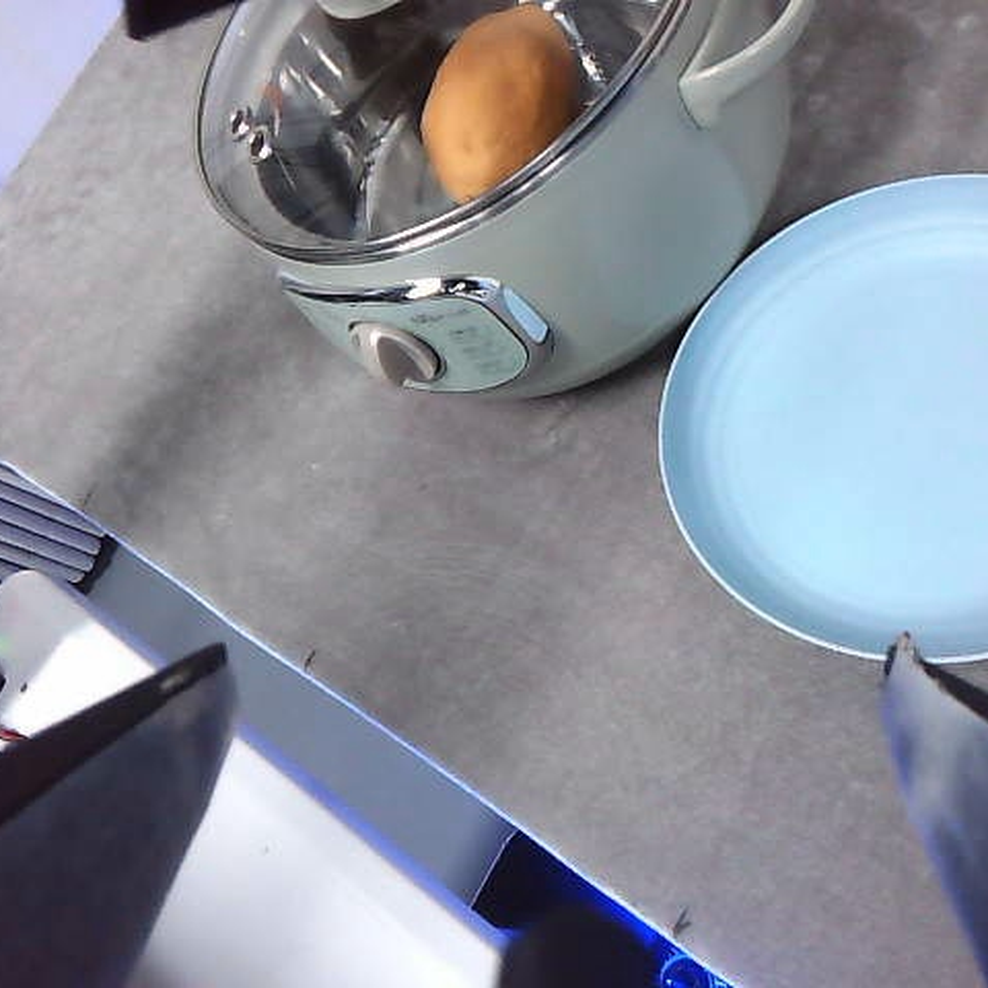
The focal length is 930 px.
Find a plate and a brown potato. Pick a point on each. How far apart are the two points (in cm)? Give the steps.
Plate: pixel (931, 412), depth ≈ 36.6 cm
Brown potato: pixel (501, 101), depth ≈ 39.8 cm
Gap in the image plane ≈ 21.8 cm
Depth gap = 39.8 - 36.6 = 3.2 cm
Straight-line distance = sqrt(gap in the image plane^2 + depth gap^2) = sqrt(21.8^2 + 3.2^2) = 22.0 cm
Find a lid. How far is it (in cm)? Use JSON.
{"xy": [313, 163], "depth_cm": 45.0}
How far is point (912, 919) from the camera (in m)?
0.311
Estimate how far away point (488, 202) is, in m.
0.326
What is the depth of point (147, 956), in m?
0.451
